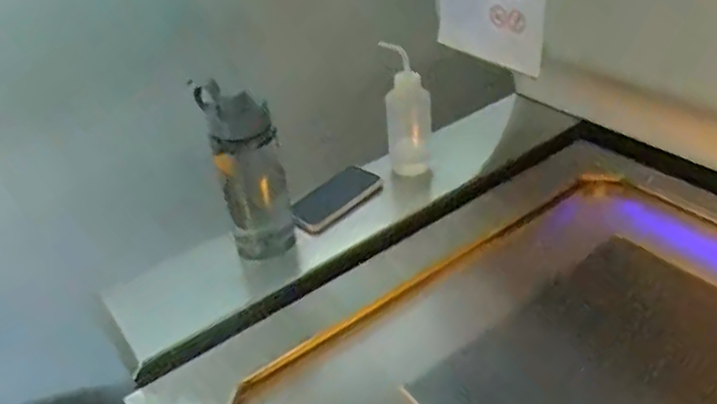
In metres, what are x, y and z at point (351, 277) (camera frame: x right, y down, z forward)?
(-0.011, 0.108, 0.861)

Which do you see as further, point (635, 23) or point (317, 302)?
point (635, 23)

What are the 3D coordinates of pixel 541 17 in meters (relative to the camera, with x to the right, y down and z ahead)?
(0.258, -0.259, 0.845)

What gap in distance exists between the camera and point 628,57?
0.940 m

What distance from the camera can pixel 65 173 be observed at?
958mm

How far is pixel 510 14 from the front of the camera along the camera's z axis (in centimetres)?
88.1

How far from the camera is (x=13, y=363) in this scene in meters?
1.193

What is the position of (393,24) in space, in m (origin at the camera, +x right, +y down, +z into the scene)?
(0.062, -0.314, 1.061)

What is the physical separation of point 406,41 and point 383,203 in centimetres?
31.6

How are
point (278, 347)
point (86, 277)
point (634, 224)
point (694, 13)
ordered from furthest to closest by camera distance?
point (86, 277) > point (634, 224) > point (694, 13) > point (278, 347)

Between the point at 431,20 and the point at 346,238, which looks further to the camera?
the point at 431,20

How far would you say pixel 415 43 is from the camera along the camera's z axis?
110.8 cm

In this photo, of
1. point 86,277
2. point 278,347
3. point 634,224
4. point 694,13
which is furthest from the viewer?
point 86,277

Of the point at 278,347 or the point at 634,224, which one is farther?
the point at 634,224

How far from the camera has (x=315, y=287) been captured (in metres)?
0.844

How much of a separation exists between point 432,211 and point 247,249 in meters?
0.293

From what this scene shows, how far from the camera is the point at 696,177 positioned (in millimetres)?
1039

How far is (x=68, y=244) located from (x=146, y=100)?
1.048ft

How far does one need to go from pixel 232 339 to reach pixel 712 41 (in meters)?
0.841

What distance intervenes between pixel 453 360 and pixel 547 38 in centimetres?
47.4

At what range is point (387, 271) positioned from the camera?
0.872 meters

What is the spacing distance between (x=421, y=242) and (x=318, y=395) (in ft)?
0.932

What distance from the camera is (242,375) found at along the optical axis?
2.441ft
